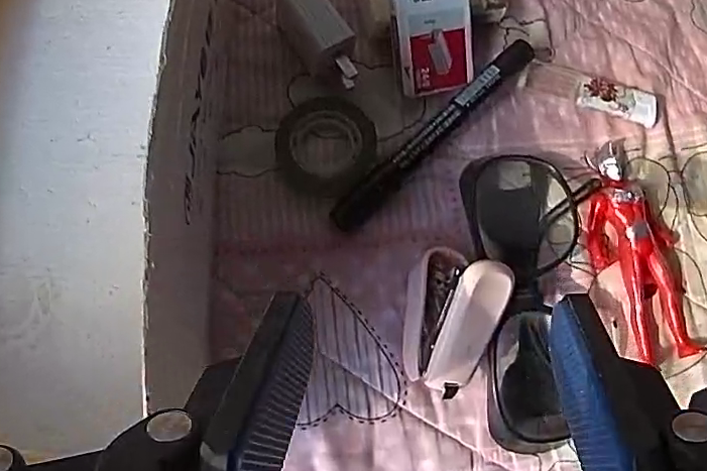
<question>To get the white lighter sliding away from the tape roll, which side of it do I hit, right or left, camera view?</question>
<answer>left</answer>
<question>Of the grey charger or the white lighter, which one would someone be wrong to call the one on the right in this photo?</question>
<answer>the grey charger</answer>
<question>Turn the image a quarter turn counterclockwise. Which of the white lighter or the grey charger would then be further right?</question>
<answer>the white lighter</answer>
